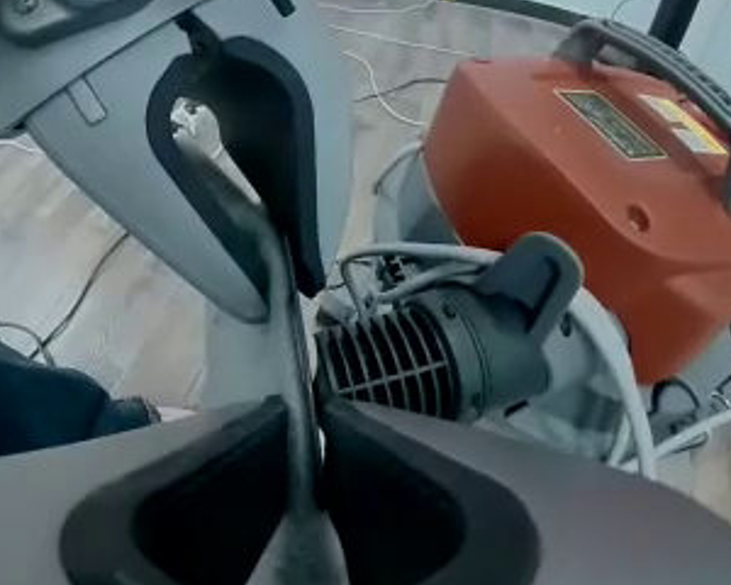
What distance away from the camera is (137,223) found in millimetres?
98

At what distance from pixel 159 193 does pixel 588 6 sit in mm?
2206

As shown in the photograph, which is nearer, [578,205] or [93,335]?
[578,205]

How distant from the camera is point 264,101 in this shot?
114 mm

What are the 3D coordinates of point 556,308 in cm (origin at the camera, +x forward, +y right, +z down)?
(12.4, 6.6, 0.7)

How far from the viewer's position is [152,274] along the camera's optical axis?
58.2 cm

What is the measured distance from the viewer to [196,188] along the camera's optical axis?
10.5 cm

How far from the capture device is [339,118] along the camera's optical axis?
0.119 m

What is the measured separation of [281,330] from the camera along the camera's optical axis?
4.87 inches

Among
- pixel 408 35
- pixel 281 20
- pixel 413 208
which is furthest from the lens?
pixel 408 35

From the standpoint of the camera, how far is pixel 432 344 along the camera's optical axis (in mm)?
145

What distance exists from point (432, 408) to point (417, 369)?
1.8 cm

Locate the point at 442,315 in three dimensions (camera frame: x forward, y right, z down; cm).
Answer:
(14.6, 3.0, 0.9)

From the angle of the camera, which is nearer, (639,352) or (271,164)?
(271,164)

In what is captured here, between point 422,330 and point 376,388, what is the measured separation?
0.029m

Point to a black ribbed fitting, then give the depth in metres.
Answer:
[437, 342], 0.145 metres

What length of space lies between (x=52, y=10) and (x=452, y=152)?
0.175 meters

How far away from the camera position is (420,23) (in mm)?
1290
